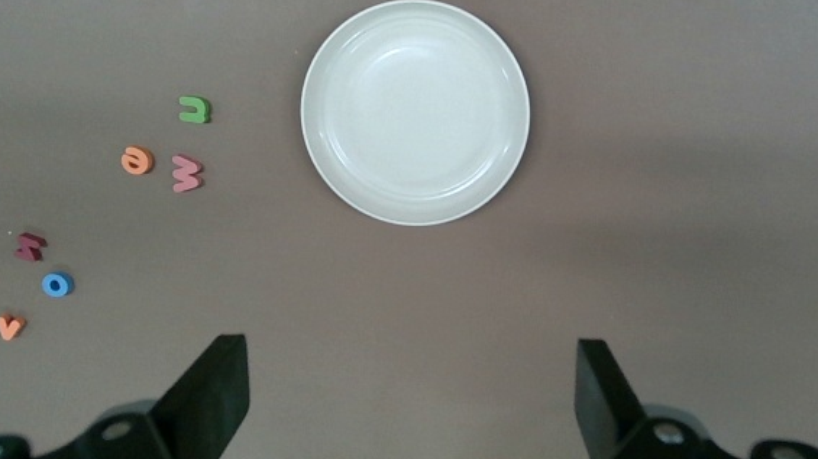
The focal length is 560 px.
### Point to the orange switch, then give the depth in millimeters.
I can't see the orange switch here.

